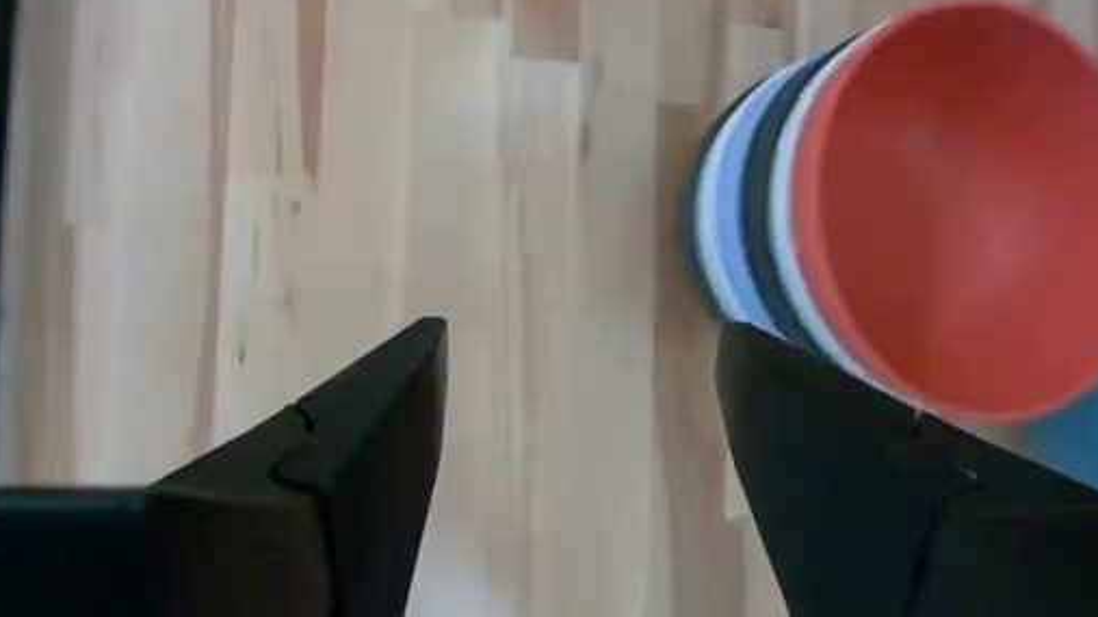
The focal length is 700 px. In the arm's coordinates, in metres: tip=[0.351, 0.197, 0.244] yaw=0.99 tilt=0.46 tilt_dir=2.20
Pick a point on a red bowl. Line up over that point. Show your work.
Red bowl: at (975, 187)
Spot straight below the gripper: (465, 310)
Error right in the picture ~ 0.218 m
Error up in the picture ~ 0.056 m
Picture right, in the arm's axes = (cos(yaw), sin(yaw)) = (cos(0.99), sin(0.99)) = (0.549, 0.836)
Picture up, in the arm's axes = (-sin(yaw), cos(yaw)) = (-0.836, 0.549)
Move = error right * picture right + error up * picture up = 0.218 * (0.549, 0.836) + 0.056 * (-0.836, 0.549) = (0.073, 0.213) m
Target = tip + move = (0.351, 0.197) + (0.073, 0.213) = (0.424, 0.410) m
Length of the move = sqrt(0.073**2 + 0.213**2) = 0.225 m
Lined up before moving (within 0.02 m)? 0.225 >= 0.02, so no
